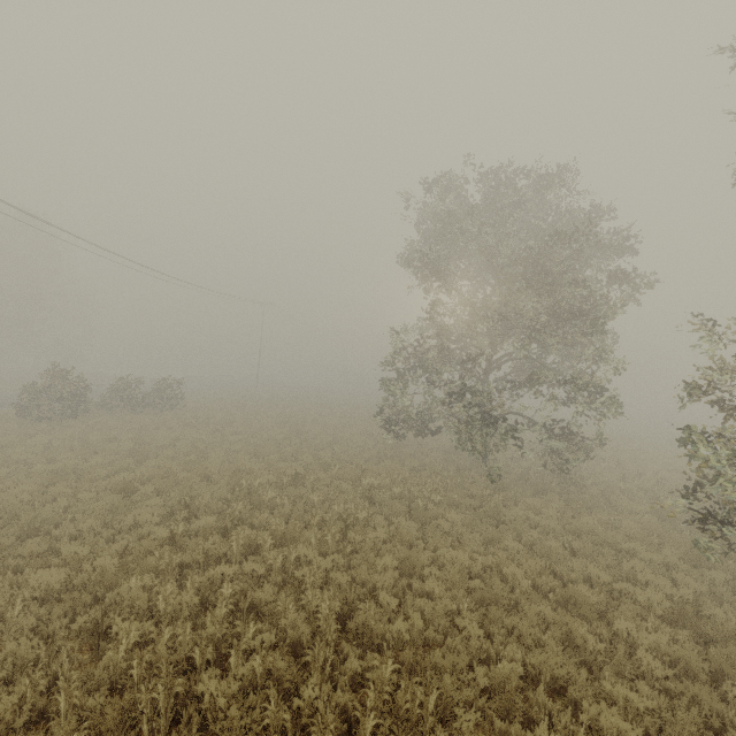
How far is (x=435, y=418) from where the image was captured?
1903 centimetres

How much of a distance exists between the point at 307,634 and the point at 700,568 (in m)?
11.0

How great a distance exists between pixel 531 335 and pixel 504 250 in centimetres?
349

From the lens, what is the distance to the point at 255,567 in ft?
26.7

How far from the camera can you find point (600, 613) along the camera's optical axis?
27.3 ft

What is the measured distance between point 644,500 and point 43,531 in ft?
68.3

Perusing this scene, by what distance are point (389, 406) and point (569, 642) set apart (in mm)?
13478

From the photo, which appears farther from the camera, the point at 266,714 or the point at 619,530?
the point at 619,530

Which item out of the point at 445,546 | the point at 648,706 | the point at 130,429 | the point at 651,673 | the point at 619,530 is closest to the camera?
the point at 648,706

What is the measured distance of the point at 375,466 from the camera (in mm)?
17609

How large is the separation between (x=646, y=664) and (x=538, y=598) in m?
2.27

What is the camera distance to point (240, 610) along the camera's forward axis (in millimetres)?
6938

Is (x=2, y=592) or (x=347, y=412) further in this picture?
(x=347, y=412)

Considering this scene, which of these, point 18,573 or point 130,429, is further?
point 130,429

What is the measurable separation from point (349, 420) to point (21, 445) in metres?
18.5

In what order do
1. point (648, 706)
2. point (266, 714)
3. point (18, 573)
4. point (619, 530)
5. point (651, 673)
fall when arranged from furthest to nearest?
point (619, 530), point (18, 573), point (651, 673), point (648, 706), point (266, 714)

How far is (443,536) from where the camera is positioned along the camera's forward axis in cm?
1040

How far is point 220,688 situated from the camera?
514 centimetres

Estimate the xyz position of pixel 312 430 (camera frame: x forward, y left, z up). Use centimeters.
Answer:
(2464, 373, -420)

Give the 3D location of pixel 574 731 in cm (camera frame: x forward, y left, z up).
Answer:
(521, -292, -515)

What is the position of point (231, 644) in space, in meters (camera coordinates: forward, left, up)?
(6.39, 2.37, -4.80)

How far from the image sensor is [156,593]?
725cm
